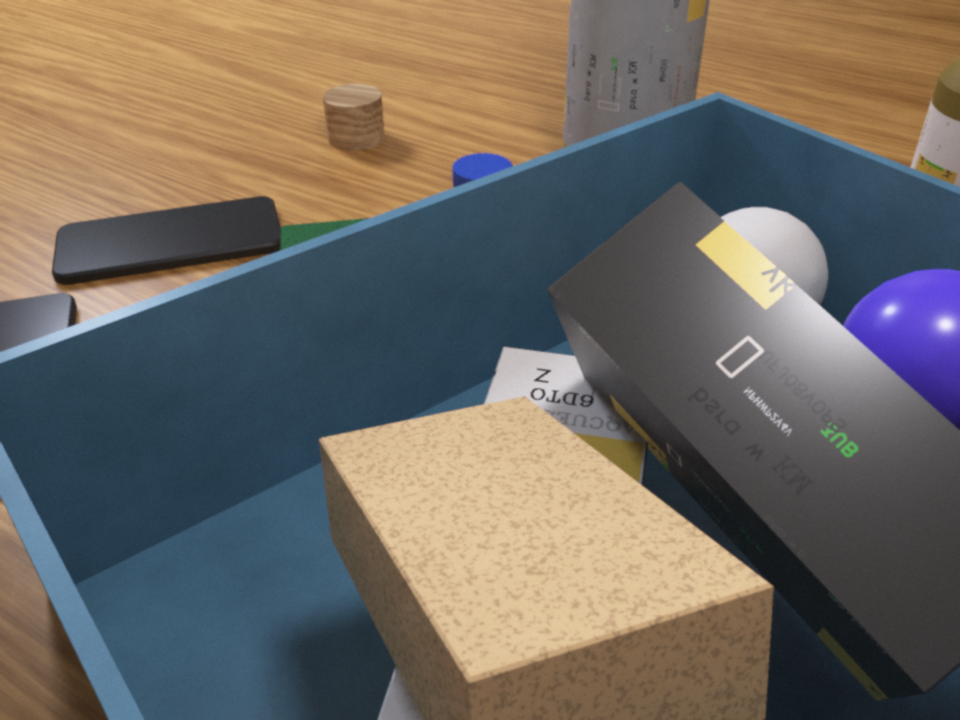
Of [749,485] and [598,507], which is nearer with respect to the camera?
[598,507]

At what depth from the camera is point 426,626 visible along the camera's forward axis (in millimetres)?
207

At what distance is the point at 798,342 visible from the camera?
0.282 m

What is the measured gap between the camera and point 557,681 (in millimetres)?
192

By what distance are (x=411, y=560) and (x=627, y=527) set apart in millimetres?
56

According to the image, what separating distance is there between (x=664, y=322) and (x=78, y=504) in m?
0.245

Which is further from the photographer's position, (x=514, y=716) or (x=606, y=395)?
(x=606, y=395)

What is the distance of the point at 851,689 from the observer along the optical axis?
348mm

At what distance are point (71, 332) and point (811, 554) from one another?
26.2 centimetres

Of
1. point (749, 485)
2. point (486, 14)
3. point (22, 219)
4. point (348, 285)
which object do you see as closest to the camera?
point (749, 485)

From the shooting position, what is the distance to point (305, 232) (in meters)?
0.560

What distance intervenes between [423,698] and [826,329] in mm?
162

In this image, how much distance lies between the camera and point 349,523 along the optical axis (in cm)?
27.5

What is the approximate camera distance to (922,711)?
0.341 meters

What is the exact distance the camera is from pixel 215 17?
98.6cm

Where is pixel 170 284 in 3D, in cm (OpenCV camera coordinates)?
(-19.5, -4.8, 57.7)

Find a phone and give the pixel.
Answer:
(165, 239)

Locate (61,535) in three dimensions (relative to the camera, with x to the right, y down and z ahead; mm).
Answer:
(-170, 71, 373)
